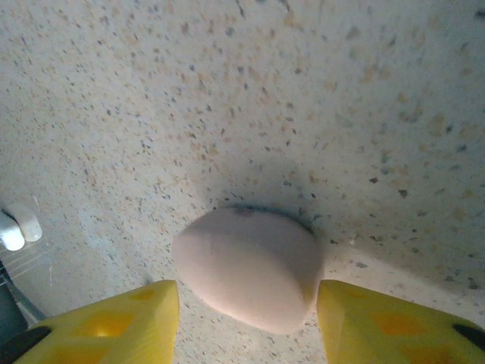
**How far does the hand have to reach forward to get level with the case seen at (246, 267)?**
Along the gripper's pointing direction, the case seen at (246, 267) lies ahead of the fingertips by 0.7 cm.

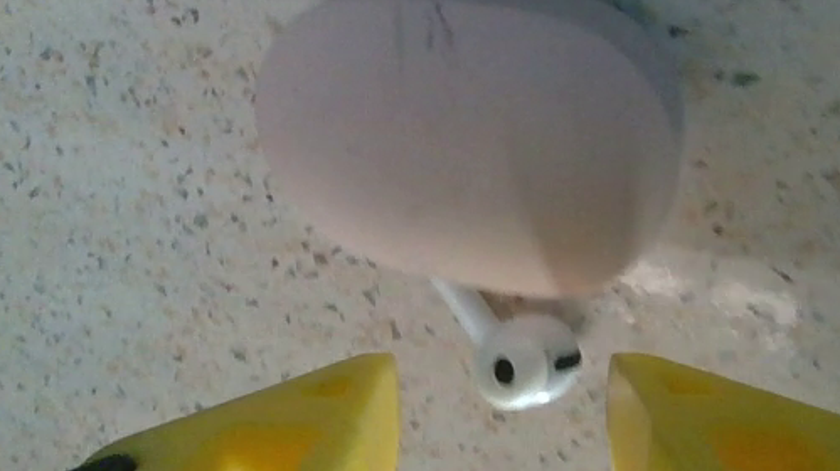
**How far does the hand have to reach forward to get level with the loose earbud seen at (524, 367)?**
Along the gripper's pointing direction, the loose earbud seen at (524, 367) lies ahead of the fingertips by 1.5 cm.

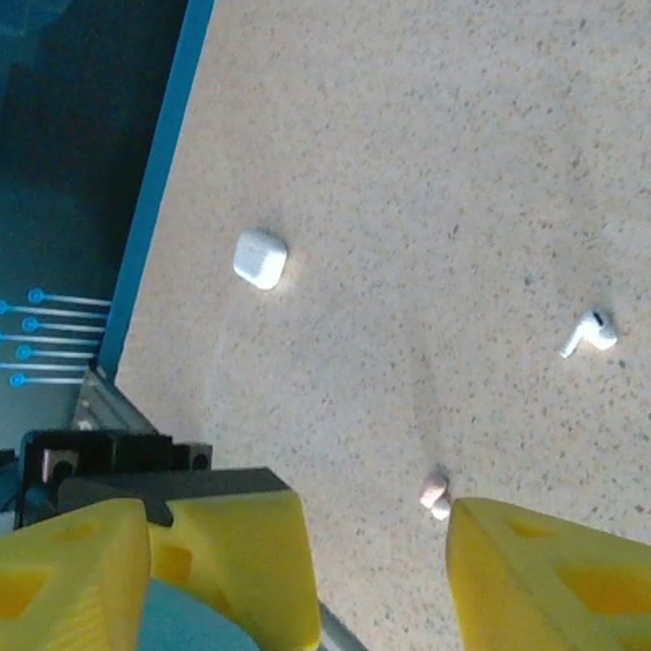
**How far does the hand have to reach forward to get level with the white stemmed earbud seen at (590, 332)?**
Along the gripper's pointing direction, the white stemmed earbud seen at (590, 332) lies ahead of the fingertips by 22.7 cm.

